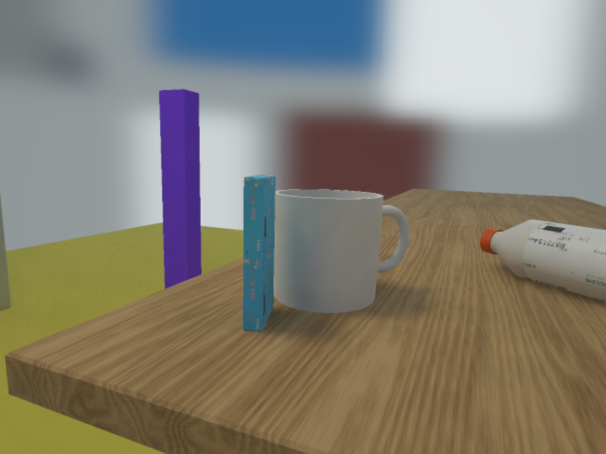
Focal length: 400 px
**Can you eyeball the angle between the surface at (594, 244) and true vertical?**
43°

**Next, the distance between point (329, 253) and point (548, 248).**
231 mm

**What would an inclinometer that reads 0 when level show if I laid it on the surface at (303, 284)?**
88°

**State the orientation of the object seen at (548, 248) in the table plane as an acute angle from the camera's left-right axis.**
62°

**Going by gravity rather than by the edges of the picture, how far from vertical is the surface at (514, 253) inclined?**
3°

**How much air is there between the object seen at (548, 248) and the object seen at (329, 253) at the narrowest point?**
122 mm

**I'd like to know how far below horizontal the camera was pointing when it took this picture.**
9°

